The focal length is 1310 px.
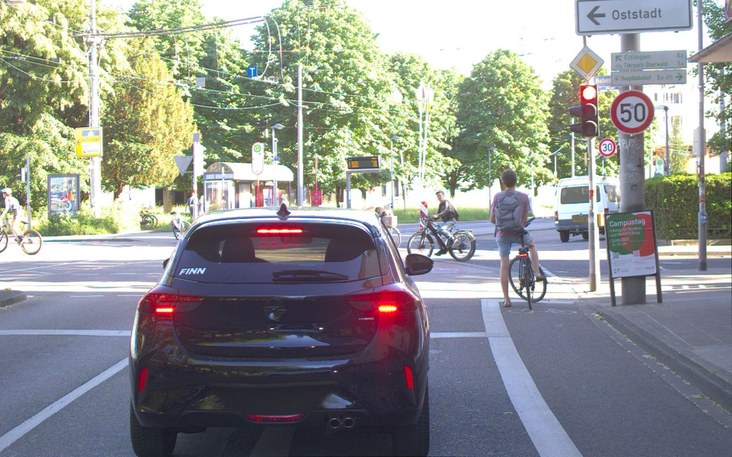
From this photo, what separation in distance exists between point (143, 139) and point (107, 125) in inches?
319

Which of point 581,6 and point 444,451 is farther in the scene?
point 581,6

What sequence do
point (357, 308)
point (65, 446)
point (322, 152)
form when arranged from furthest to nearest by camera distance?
point (322, 152) → point (65, 446) → point (357, 308)

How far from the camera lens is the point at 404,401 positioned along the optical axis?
276 inches

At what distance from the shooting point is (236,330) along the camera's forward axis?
276 inches

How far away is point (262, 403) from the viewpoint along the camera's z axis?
688cm

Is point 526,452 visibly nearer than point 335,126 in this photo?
Yes

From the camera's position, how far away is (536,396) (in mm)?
10002

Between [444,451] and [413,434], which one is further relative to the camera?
[444,451]

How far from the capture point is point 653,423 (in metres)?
8.93

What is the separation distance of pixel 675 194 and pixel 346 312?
1224 inches

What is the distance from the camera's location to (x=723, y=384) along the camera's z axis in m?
9.92

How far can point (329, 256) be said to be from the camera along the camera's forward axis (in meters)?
7.27

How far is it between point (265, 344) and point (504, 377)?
4.42 metres

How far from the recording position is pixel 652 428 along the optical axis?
868cm

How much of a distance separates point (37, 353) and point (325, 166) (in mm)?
63422

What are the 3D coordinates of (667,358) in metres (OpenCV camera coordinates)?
(2.83, 1.25, 12.14)

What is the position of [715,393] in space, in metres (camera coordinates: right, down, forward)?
(2.68, 1.29, 9.96)

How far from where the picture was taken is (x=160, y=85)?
63762 mm

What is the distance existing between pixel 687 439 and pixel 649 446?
0.32 meters

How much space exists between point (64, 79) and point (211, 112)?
1785cm

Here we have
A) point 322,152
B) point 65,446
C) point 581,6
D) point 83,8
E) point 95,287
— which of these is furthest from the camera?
point 322,152

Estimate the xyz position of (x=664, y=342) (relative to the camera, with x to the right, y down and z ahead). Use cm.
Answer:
(296, 117, 1285)
